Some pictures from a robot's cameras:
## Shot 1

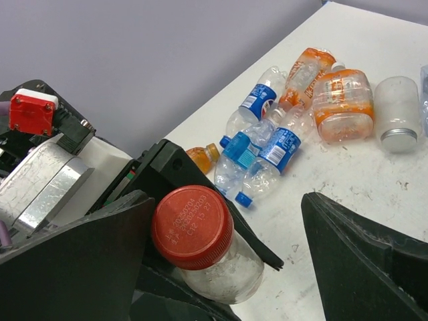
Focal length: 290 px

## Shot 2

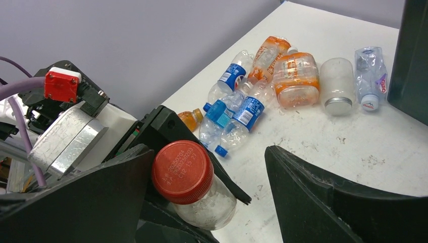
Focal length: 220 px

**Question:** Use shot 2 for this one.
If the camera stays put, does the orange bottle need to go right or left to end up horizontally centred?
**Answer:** left

